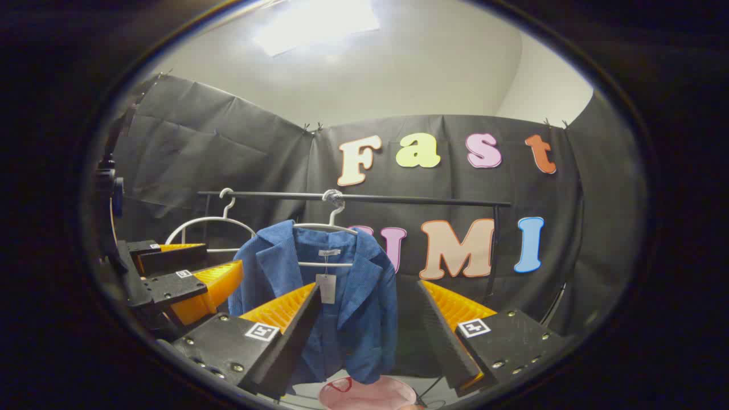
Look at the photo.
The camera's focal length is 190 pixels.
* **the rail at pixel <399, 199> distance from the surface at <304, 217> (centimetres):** 78.1
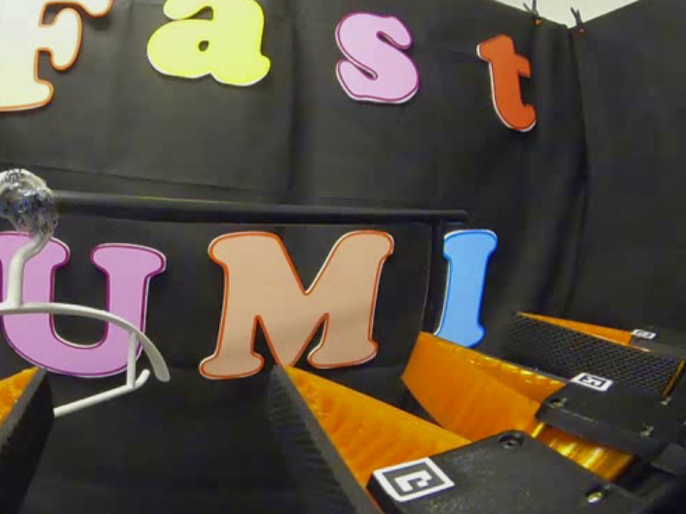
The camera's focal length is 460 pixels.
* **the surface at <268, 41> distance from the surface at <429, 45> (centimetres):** 36.1
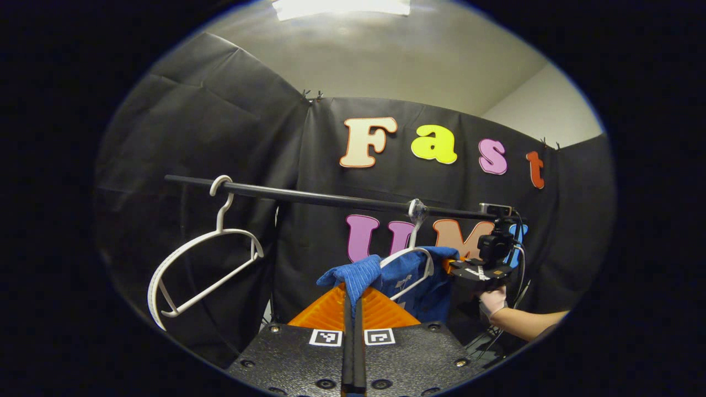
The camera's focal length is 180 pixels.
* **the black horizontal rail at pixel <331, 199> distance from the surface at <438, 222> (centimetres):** 58.2
